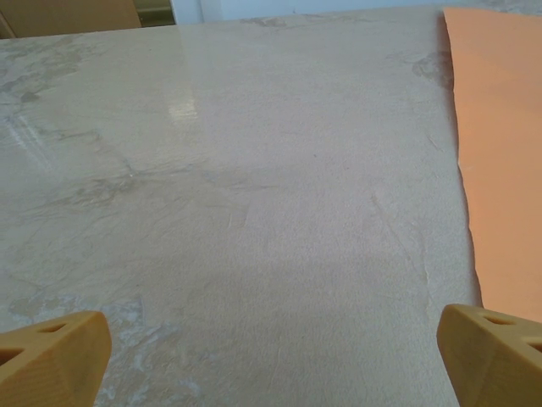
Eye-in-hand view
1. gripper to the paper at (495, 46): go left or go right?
right
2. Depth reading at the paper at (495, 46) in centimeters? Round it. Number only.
33
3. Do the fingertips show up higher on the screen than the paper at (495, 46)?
no
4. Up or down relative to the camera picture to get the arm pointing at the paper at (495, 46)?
up
